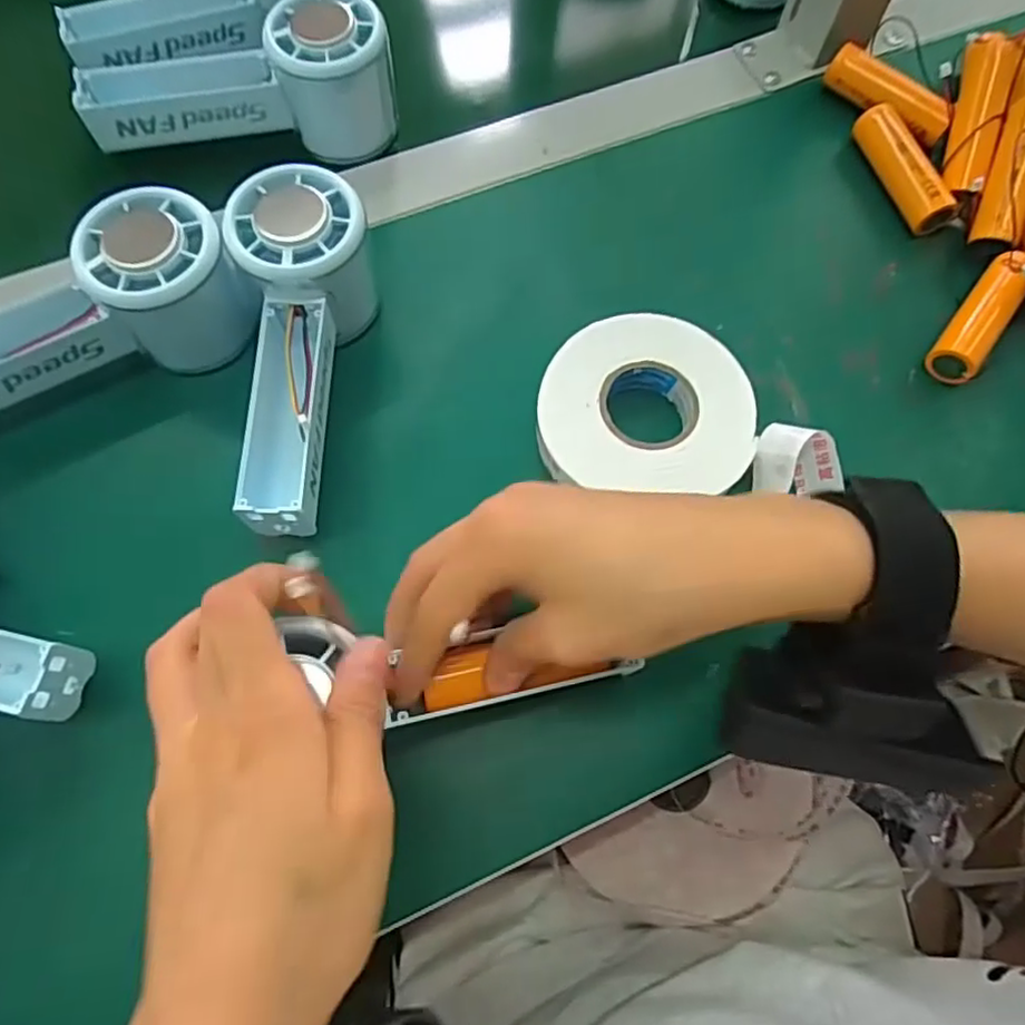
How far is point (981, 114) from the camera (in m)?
0.351
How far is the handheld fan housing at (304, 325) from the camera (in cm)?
30.7
